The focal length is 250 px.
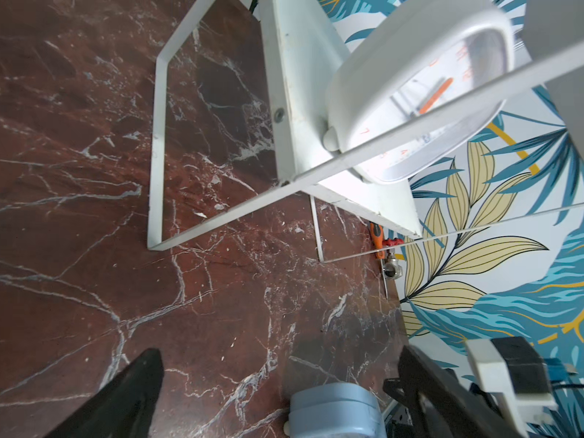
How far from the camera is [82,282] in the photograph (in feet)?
0.55

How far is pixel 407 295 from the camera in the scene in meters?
0.76

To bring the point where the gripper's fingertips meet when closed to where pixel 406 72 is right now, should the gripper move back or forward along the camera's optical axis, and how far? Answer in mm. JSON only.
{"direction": "forward", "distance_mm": 19}

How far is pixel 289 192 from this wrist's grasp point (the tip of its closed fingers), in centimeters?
7.2

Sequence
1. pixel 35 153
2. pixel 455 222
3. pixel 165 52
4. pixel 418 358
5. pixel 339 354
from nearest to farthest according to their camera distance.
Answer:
pixel 418 358 < pixel 35 153 < pixel 165 52 < pixel 339 354 < pixel 455 222

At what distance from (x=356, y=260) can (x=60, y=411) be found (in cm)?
49.9

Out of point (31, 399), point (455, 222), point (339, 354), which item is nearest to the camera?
point (31, 399)

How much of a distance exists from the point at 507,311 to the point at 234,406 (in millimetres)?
695

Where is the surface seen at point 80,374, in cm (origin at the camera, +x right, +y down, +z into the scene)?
(-14.0, 9.6, 15.5)

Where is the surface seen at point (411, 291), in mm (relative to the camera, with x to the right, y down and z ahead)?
(356, 203, 754)

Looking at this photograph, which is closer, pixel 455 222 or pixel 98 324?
pixel 98 324

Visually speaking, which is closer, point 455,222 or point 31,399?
point 31,399

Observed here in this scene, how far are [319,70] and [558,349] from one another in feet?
2.53

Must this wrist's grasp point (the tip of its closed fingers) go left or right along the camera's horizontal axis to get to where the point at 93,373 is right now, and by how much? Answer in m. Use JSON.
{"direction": "left", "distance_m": 0.130}

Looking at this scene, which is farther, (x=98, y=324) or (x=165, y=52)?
(x=165, y=52)

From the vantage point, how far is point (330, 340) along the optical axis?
0.40 metres

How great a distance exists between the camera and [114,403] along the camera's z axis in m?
0.07

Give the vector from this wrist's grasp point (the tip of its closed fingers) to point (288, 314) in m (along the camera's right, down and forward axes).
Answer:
(-0.001, 0.070, 0.235)

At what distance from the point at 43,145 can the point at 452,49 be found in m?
0.26

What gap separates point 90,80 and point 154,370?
239 mm

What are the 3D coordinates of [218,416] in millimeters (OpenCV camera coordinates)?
(-67, 168, 220)

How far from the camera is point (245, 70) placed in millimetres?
402

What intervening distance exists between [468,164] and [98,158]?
833mm

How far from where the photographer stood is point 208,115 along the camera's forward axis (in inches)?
12.17

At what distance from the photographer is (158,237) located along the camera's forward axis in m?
0.22

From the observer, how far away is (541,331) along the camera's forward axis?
582 mm

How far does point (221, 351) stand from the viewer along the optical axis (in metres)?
0.24
